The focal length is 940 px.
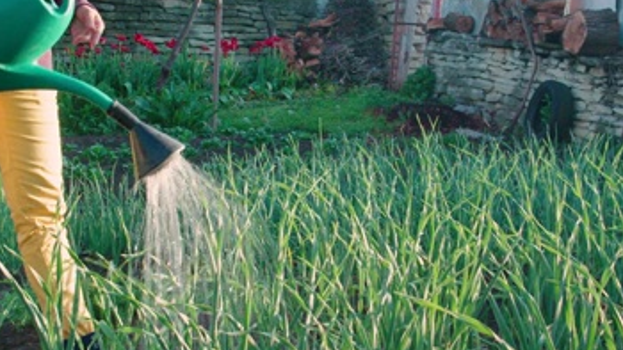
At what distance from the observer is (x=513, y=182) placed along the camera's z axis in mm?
3403

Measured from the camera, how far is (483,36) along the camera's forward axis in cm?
802

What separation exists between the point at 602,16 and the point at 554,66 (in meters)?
0.51

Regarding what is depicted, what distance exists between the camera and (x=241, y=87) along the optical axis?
9.50 metres

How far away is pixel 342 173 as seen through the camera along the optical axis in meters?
3.76

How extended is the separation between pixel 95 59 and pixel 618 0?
175 inches

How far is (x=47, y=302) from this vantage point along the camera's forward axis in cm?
188

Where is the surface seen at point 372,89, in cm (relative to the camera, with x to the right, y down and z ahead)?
(65, -90, 1001)

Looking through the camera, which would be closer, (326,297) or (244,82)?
(326,297)

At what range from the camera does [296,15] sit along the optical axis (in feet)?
37.1

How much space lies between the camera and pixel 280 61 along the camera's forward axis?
32.4ft

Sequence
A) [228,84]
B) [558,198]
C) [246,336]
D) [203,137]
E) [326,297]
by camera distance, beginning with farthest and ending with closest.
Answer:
[228,84]
[203,137]
[558,198]
[326,297]
[246,336]

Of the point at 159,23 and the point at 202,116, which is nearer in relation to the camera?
the point at 202,116

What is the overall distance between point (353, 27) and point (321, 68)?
2.52ft

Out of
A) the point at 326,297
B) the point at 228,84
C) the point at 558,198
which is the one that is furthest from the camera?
the point at 228,84

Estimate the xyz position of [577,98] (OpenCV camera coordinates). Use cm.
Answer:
(187, -53, 666)

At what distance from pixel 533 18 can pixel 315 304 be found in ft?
18.8

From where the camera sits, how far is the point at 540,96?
670 cm

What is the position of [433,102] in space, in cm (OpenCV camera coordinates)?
(102, -61, 791)

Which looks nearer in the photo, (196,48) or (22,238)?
(22,238)

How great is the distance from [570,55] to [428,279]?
5.32 m

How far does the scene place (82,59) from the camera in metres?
8.42

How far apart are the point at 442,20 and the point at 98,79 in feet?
10.6
